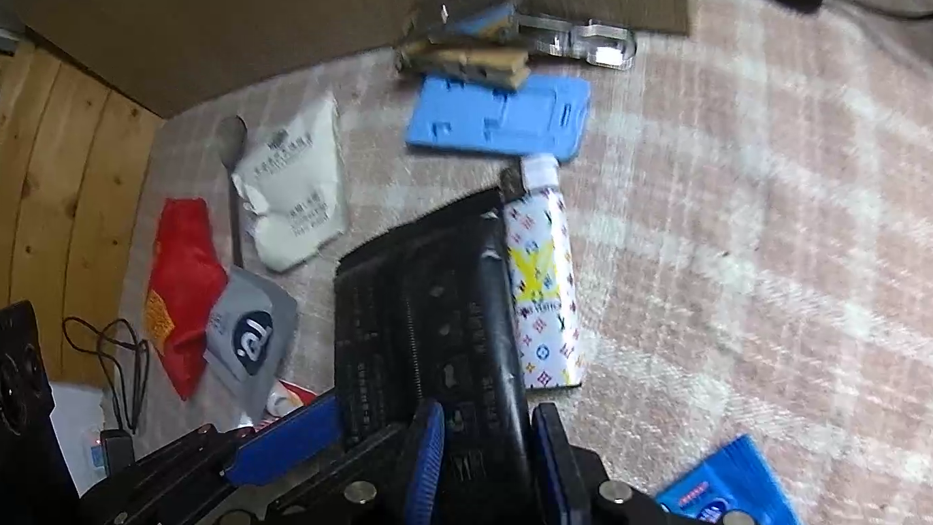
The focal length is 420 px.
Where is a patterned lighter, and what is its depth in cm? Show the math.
Location: (544, 287)
Edges: (528, 158), (555, 388)
Size in pixels = √((555 - 528)² + (388 - 158)²) = 232 px
Real size ≈ 8.1 cm
Distance = focal length × real size / size in pixels = 420 × 8.1 / 232 = 14.7 cm
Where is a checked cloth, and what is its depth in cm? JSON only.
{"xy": [789, 232], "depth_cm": 10.6}
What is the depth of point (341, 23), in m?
0.187
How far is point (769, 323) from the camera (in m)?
0.108
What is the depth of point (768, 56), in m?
0.107
